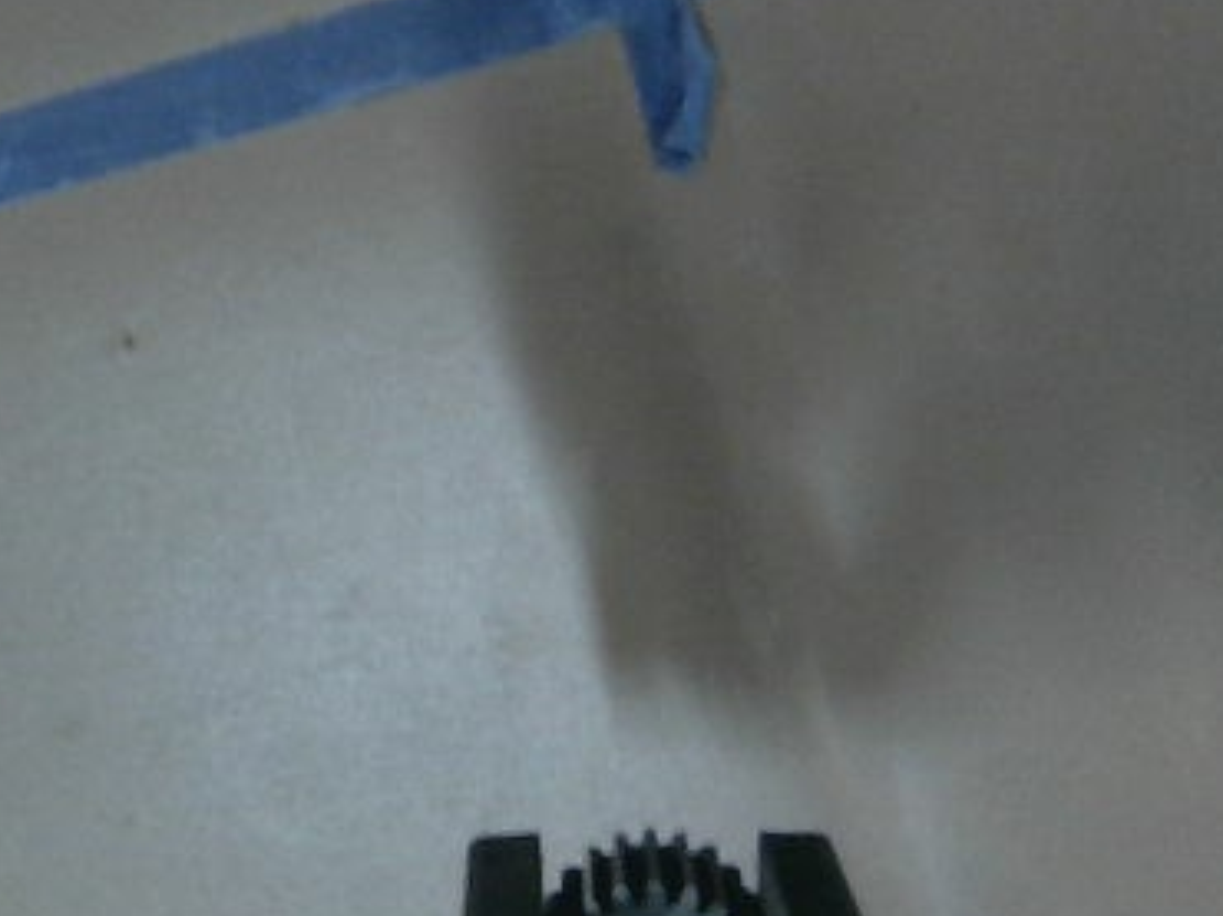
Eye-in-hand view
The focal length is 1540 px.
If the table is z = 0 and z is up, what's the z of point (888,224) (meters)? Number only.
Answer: 0.000
